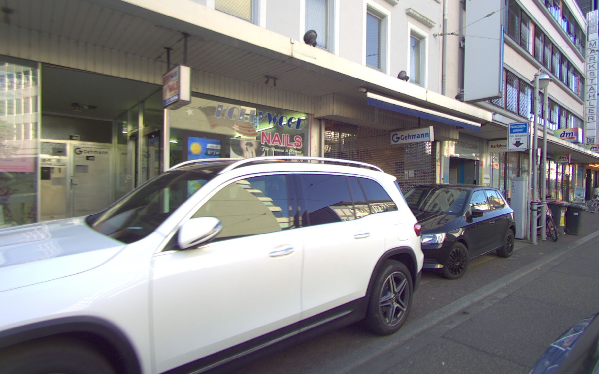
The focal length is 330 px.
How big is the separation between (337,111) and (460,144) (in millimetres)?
7836

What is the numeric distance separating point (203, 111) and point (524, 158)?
18327mm

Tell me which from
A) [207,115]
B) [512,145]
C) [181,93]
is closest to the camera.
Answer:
[181,93]

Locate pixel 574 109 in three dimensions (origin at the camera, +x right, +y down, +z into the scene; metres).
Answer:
(21.43, -5.87, 25.55)

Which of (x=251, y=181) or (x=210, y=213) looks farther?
(x=210, y=213)

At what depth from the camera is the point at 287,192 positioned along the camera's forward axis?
2.67 metres

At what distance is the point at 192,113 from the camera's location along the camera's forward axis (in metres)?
6.15

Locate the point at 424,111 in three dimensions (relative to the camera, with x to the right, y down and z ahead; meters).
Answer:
(3.17, -1.85, 8.31)

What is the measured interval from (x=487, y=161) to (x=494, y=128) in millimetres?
2570

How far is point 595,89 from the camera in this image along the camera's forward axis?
1139 inches

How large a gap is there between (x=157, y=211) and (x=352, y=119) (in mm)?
7030

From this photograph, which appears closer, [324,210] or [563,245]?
[324,210]

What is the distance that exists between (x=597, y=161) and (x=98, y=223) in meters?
39.4

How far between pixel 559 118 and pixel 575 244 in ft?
62.9

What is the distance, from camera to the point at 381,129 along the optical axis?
34.6 ft

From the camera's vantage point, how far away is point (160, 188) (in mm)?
2444

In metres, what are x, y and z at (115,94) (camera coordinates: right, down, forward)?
(-3.72, -1.79, 6.57)

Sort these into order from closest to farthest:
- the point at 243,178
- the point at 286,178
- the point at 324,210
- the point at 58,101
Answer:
the point at 243,178 → the point at 286,178 → the point at 324,210 → the point at 58,101

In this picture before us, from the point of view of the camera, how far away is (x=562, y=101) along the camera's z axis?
75.8 ft

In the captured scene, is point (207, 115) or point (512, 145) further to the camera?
point (512, 145)

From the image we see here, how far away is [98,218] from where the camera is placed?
2638 mm

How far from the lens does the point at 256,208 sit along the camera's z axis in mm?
3380

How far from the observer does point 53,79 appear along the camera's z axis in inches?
219
